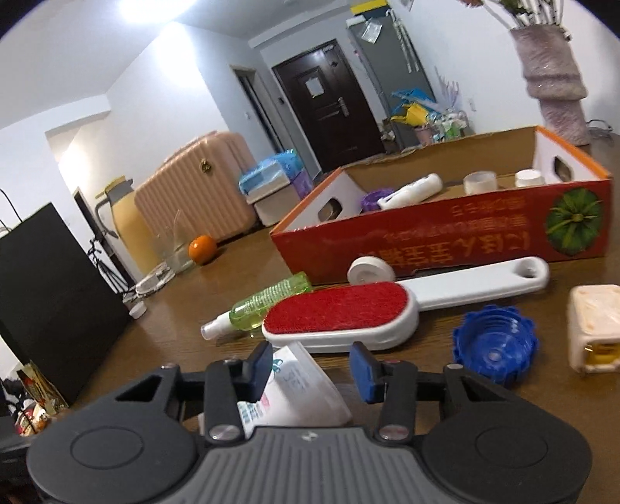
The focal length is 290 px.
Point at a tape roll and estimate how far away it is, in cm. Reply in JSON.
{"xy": [367, 270], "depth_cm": 23.7}
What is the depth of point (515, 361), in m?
0.12
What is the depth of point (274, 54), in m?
3.63
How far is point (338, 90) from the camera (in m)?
3.86
